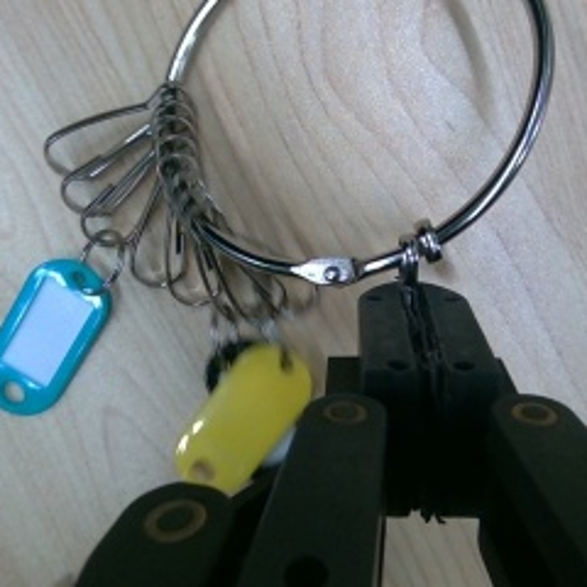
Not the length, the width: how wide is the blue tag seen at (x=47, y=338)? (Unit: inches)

0.9 in, roughly.

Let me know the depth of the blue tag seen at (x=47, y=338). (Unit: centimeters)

Roughly 13.9 cm from the viewpoint.

